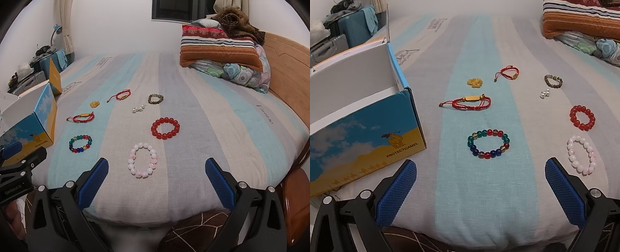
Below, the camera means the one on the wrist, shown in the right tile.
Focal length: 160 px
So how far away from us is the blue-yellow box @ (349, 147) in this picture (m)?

It's about 0.167m away.

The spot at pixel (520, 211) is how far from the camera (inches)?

7.1in, roughly.

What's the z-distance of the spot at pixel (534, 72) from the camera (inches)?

16.7in or so.

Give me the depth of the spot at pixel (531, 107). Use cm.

Its depth is about 30.8cm.

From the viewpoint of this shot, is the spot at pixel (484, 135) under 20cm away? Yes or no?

no

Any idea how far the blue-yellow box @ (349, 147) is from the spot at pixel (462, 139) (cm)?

Roughly 17.5cm in a straight line.

